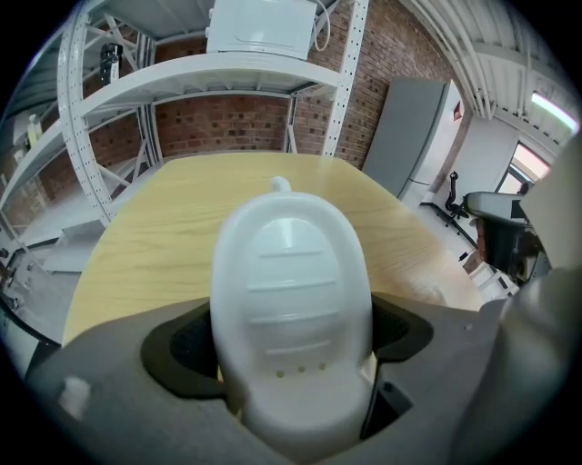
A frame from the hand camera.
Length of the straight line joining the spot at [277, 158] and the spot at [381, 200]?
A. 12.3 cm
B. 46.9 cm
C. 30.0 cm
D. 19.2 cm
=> C
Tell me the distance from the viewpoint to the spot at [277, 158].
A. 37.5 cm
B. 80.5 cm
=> A
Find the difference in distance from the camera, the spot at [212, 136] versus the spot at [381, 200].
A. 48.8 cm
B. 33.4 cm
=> A
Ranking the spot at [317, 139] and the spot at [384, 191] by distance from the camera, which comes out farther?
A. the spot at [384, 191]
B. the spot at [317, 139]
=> B
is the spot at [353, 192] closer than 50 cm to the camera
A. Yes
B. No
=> A
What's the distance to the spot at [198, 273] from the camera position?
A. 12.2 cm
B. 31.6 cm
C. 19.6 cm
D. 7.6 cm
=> A
